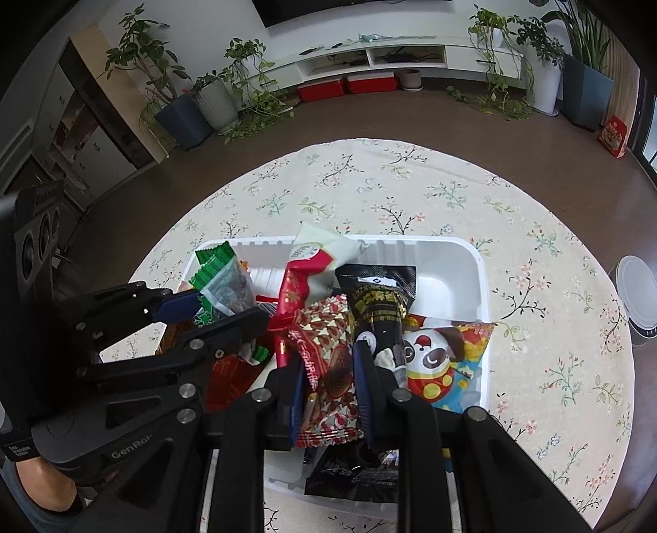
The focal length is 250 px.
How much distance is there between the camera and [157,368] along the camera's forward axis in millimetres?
75

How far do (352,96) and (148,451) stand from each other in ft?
6.475

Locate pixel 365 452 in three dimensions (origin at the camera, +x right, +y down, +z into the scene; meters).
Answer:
(0.016, 0.076, 0.095)

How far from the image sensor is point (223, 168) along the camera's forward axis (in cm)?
138.1

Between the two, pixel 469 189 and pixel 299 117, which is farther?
pixel 299 117

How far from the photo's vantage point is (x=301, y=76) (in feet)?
4.169

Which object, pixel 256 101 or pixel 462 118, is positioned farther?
pixel 256 101

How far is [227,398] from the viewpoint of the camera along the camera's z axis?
0.487ft

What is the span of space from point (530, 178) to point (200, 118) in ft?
7.866

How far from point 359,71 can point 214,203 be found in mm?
1680

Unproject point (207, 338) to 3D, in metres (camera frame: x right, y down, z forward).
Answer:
(-0.056, 0.025, 0.106)

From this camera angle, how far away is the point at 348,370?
0.111m

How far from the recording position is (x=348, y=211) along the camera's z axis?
0.244 m

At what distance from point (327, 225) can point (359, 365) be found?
17.1cm

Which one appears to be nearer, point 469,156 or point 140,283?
point 140,283

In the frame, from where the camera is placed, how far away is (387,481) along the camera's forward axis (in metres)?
0.088

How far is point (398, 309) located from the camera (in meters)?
0.131

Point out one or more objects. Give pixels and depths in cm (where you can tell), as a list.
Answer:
- white lidded bin (637,287)
- low TV shelf (390,53)
- panda packet (435,361): 12.7 cm
- white plastic bin (464,254): 16.1 cm
- black packet (380,304): 13.1 cm
